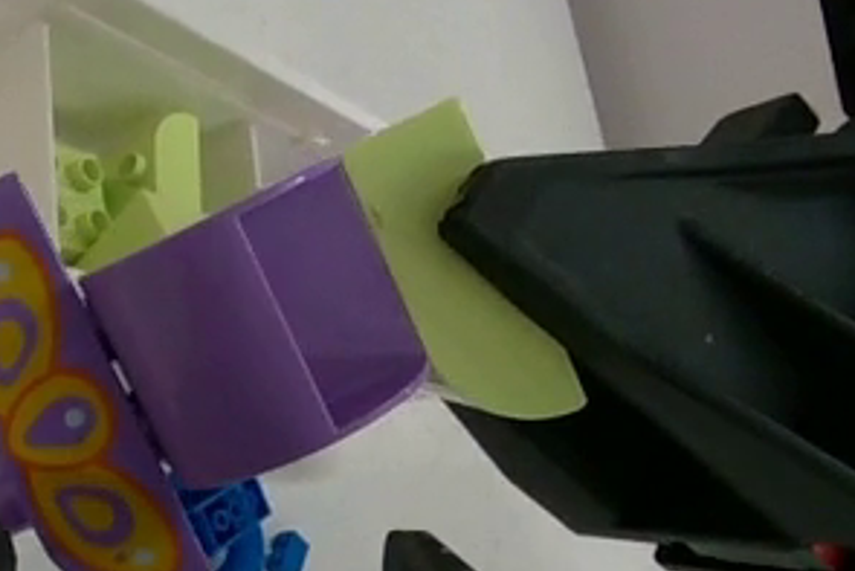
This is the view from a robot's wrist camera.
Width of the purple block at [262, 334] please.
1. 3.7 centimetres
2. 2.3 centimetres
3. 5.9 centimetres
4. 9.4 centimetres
1
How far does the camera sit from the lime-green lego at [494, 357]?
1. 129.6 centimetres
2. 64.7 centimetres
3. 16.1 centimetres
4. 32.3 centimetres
3
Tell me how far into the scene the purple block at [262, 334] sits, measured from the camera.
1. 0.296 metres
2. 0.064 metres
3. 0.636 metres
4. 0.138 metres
4
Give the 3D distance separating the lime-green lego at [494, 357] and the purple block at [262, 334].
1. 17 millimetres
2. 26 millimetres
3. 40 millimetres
3
